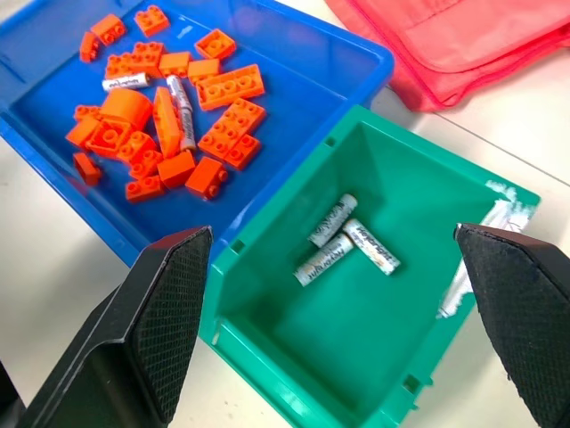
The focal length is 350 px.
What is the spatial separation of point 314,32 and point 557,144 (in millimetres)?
209

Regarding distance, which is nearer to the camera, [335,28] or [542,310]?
[542,310]

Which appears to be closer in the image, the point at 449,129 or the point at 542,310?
the point at 542,310

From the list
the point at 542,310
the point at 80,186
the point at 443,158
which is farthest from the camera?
the point at 80,186

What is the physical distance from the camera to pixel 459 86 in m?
0.294

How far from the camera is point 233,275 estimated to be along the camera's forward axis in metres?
0.189

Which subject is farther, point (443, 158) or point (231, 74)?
point (231, 74)

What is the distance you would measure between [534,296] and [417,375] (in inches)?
4.13

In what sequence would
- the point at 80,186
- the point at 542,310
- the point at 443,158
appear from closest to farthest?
1. the point at 542,310
2. the point at 443,158
3. the point at 80,186

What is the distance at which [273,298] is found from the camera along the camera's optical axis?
239 millimetres

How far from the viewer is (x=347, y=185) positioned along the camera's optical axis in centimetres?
25.0

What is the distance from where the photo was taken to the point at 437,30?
1.012 feet

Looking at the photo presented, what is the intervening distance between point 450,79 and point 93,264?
1.071ft

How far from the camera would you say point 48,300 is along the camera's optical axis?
0.272m

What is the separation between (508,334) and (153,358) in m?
0.075

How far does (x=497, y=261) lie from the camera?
0.269ft

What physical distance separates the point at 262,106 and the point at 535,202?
21.4cm

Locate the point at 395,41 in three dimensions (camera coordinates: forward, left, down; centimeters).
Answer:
(31.5, -10.3, -15.5)

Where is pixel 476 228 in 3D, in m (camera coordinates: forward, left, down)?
(0.093, -0.052, 0.004)

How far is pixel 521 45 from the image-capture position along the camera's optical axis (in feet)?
0.963

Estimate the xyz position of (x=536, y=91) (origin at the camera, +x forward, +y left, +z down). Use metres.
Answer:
(0.290, -0.212, -0.102)

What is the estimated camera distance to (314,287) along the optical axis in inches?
9.56
